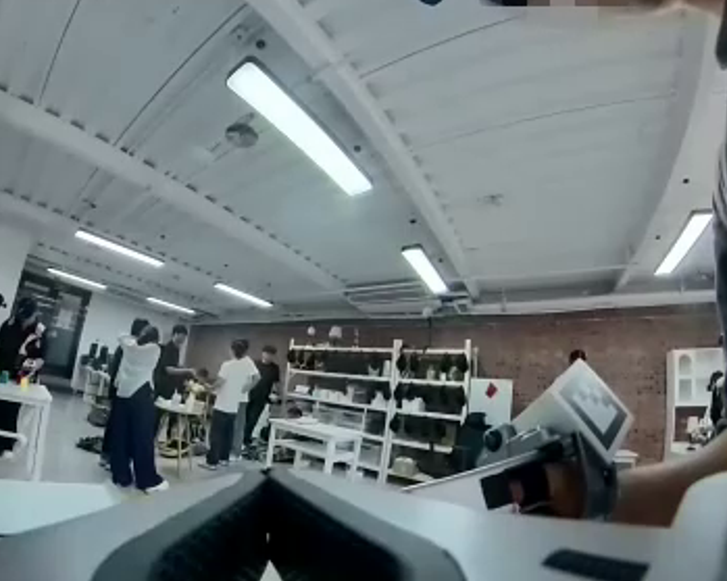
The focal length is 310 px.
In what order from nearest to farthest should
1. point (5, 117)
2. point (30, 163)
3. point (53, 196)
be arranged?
1. point (5, 117)
2. point (30, 163)
3. point (53, 196)

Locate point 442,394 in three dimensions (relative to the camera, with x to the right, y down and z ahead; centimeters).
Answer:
(108.3, 135.0, 419.2)

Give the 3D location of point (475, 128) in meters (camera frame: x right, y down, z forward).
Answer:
(0.815, -1.101, 2.135)

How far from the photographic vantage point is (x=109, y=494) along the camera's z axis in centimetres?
68.8

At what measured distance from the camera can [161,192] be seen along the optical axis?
2.49 metres

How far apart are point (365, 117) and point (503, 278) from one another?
10.479 feet

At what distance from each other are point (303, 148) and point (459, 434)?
3.65 meters

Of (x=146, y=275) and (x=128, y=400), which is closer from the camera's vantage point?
(x=128, y=400)

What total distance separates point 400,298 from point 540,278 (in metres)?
1.96

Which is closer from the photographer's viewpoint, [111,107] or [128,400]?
[111,107]

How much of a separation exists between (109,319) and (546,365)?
6726 mm

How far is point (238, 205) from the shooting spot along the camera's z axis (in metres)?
3.10

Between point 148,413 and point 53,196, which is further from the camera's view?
point 53,196

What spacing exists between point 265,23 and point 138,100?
1129mm

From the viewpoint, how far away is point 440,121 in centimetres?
210.4

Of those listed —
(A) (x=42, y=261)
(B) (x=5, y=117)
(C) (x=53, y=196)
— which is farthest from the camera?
(A) (x=42, y=261)

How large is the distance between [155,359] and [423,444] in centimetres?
349.1

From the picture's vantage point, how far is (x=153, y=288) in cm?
451.4

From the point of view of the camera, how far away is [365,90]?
1.80 meters

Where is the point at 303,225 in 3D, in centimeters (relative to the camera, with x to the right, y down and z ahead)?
(-65.8, -74.0, 351.3)

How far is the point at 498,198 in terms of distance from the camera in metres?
2.90

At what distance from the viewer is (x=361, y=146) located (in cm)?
235.6

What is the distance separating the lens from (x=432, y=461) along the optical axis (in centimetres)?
398.1
